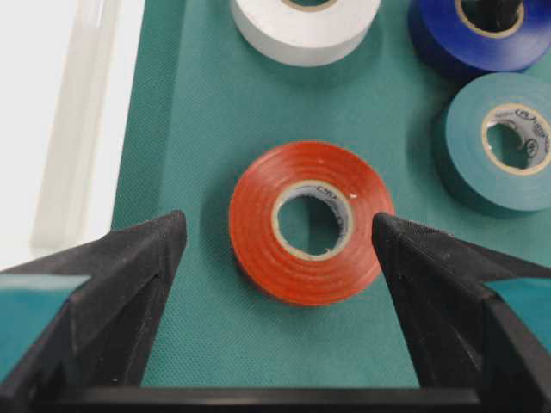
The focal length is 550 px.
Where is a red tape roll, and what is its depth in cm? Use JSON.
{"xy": [318, 169], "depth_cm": 24.3}
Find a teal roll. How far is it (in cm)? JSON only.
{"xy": [513, 101], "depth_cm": 26.3}
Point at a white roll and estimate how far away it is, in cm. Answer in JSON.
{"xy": [295, 34], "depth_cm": 26.0}
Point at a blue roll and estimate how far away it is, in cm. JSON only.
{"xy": [463, 52], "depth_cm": 26.8}
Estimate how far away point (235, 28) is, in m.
0.277
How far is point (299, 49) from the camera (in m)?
0.261
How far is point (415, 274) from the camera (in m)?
0.134
